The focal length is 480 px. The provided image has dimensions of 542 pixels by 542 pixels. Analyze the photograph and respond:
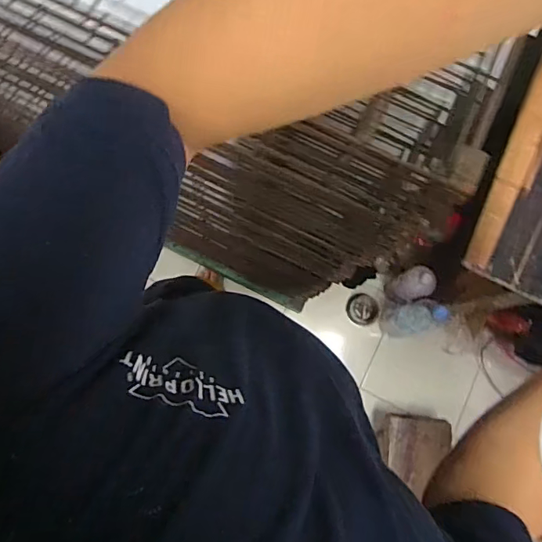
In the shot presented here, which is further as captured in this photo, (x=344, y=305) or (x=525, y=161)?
(x=344, y=305)

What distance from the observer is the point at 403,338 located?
1464mm

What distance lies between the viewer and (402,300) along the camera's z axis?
1.50m

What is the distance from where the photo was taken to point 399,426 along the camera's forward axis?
139.2 centimetres

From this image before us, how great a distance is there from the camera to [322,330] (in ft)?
4.82

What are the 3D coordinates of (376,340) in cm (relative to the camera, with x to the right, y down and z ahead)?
(30.9, 20.5, 149.1)

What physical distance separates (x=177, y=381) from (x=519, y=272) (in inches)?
27.13

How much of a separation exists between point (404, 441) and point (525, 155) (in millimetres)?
847

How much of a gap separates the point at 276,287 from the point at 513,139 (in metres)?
0.68

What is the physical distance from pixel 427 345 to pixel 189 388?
129.7 cm

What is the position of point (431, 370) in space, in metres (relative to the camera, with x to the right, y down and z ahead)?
(0.448, 0.279, 1.429)

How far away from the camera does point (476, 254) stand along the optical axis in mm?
797

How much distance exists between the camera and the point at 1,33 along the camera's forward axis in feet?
1.96

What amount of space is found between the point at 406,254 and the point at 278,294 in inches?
15.48

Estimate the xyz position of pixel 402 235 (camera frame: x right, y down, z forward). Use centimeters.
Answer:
(37.2, -10.4, 142.0)

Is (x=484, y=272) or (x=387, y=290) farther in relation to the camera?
(x=387, y=290)

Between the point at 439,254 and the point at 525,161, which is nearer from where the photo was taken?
the point at 525,161

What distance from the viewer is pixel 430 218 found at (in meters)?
1.36

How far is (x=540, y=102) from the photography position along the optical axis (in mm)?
834

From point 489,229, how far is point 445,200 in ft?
1.78

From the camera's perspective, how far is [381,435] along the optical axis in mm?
1376
